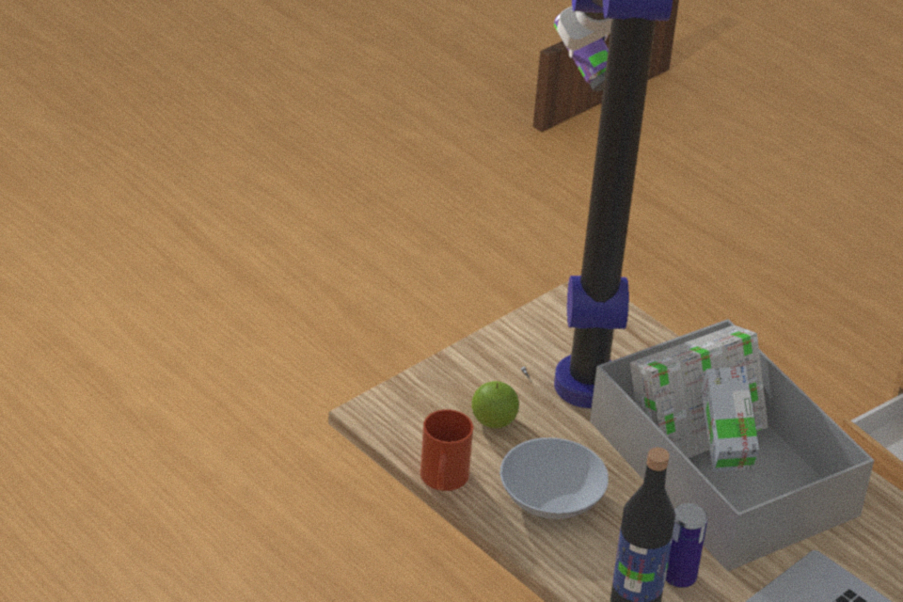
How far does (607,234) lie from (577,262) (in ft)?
6.298

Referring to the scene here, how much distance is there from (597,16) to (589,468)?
731 millimetres

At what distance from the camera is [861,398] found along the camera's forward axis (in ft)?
16.669

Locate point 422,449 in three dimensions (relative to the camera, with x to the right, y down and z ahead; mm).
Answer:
(-45, 231, 3503)

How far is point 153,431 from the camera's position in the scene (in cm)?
486.2

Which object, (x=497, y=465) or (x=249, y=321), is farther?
(x=249, y=321)

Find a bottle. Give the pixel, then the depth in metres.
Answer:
[645,537], 3.223 metres

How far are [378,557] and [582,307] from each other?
1.211 meters

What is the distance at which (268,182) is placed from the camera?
5.587m

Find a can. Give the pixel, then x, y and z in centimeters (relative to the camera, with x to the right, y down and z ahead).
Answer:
(687, 545), at (34.8, 36.1, 332.5)

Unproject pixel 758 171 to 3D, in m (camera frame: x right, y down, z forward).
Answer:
(0.784, -0.330, 5.742)

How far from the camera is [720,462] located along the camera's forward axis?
3460 millimetres

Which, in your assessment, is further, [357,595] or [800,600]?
[357,595]

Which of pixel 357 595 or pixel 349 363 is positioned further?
pixel 349 363

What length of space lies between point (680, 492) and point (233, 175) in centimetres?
238.5

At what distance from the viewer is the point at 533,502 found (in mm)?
3507

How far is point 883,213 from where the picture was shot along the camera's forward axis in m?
5.635

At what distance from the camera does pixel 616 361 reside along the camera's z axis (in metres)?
3.603

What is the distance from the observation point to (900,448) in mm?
4541
